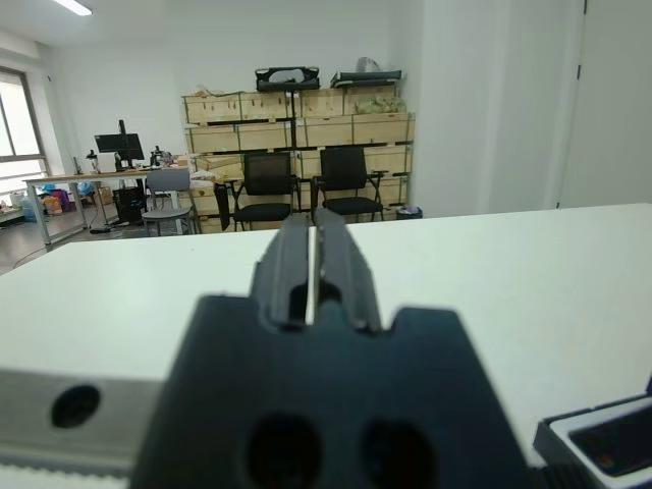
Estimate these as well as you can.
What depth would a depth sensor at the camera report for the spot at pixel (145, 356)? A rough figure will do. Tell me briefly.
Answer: Close to 0.3 m.
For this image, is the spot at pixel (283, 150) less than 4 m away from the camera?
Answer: yes
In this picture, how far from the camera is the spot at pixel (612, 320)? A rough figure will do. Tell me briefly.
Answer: Looks like 0.3 m.
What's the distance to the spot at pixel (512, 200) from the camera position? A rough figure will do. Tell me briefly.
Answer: Looks like 2.5 m.
